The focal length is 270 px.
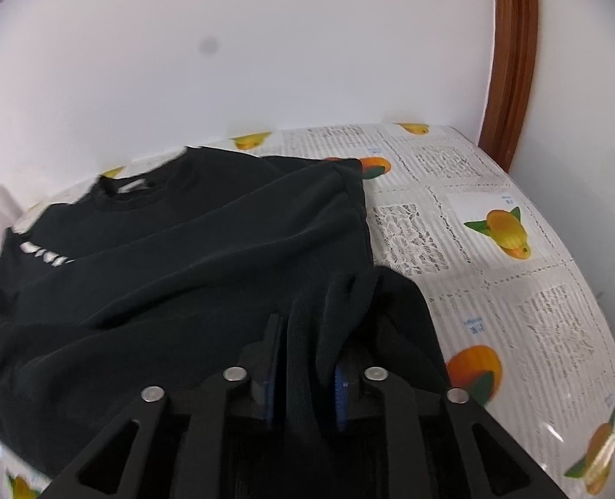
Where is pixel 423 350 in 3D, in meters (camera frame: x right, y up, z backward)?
(0.058, -0.050, -0.120)

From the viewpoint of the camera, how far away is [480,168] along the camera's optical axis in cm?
28.7

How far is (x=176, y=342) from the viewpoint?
15.2cm

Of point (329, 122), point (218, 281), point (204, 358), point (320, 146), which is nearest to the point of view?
point (204, 358)

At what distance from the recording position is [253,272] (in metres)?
0.179

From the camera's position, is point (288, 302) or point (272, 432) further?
point (288, 302)

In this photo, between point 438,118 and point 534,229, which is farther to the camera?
point 438,118

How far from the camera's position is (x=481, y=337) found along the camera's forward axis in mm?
152

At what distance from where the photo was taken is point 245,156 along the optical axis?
0.906 feet

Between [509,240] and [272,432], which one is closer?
[272,432]

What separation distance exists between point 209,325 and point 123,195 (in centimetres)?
21.4

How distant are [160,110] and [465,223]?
41.8cm

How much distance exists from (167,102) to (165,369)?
35.7cm

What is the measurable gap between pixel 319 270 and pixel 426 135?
0.994ft

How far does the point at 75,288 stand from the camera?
7.03 inches

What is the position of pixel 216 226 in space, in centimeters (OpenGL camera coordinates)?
(-7.4, 1.9, -21.4)

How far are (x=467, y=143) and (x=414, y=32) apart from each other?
0.185 meters

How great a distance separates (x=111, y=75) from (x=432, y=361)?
1.590ft

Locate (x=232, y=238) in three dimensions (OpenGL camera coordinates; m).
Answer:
(-0.057, 0.009, -0.204)

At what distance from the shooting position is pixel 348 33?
0.920 feet

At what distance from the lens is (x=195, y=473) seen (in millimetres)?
39

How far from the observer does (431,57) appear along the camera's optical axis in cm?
30.5

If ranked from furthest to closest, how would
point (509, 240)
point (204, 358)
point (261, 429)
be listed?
point (509, 240)
point (204, 358)
point (261, 429)
